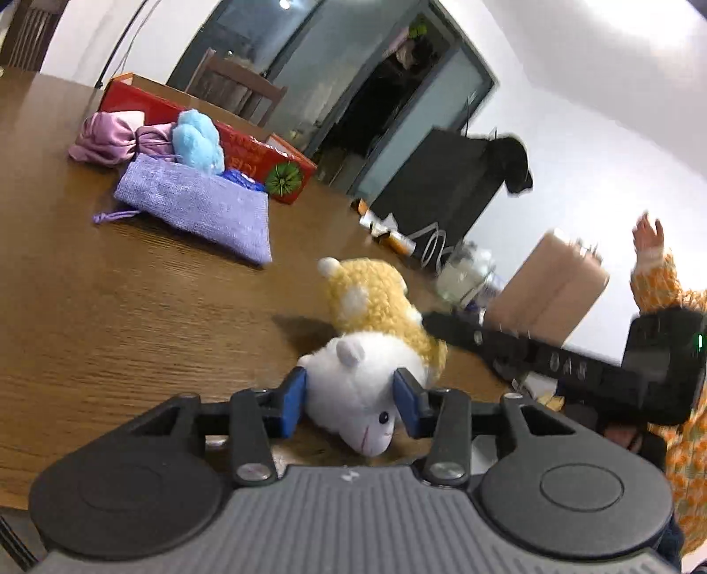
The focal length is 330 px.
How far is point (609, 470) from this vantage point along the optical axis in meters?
0.046

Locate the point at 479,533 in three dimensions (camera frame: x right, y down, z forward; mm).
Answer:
(21, 39, 41)

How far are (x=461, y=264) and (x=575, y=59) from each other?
2717 mm

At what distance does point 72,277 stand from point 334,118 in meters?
2.391

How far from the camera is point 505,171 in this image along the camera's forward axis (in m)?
0.670

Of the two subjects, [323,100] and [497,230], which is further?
[497,230]

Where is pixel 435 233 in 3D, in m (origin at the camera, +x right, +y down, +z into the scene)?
(0.184, -0.139, 0.711)

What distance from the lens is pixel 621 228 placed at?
1922 mm

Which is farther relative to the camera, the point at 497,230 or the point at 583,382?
the point at 497,230

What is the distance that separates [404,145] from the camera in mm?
2612

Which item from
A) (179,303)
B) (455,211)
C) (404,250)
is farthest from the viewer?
(455,211)

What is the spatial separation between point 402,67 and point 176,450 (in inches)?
110.59

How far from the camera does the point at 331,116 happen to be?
83.70 inches

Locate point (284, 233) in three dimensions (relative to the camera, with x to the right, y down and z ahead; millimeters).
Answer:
(-77, -71, 366)

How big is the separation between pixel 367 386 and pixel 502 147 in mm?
691

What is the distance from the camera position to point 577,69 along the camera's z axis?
1.795 m

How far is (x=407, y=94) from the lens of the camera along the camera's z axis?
2319 mm

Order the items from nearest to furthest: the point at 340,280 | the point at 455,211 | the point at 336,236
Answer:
1. the point at 340,280
2. the point at 336,236
3. the point at 455,211

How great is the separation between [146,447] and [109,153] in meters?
0.280

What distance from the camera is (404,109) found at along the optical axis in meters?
2.354

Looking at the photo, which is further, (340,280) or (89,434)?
(340,280)

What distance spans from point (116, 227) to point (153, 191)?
38 millimetres

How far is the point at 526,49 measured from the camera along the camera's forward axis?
205.2 centimetres
